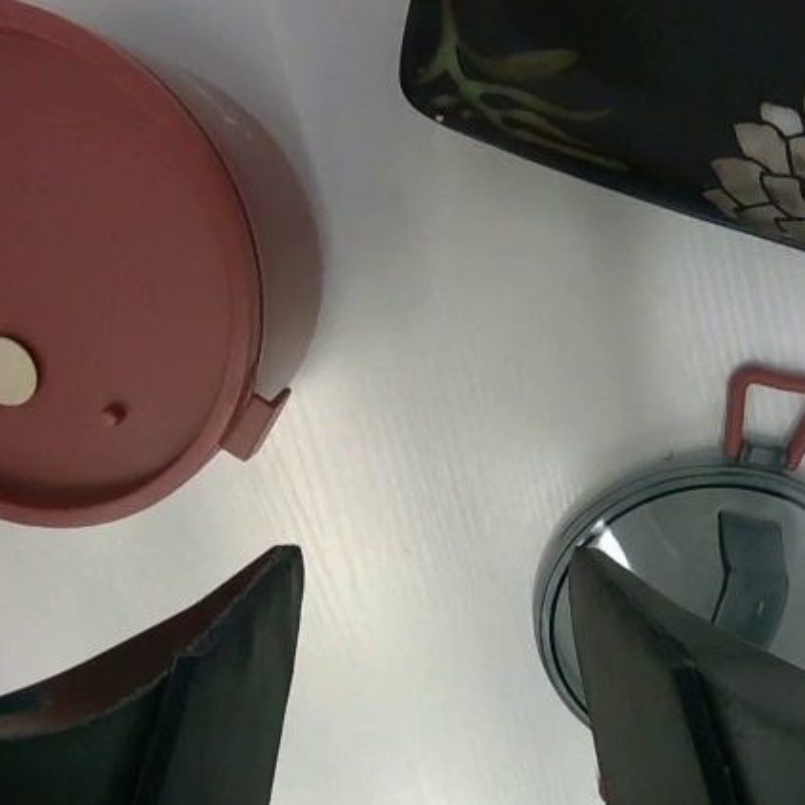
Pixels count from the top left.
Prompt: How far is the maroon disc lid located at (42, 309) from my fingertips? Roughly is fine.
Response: approx 15 cm

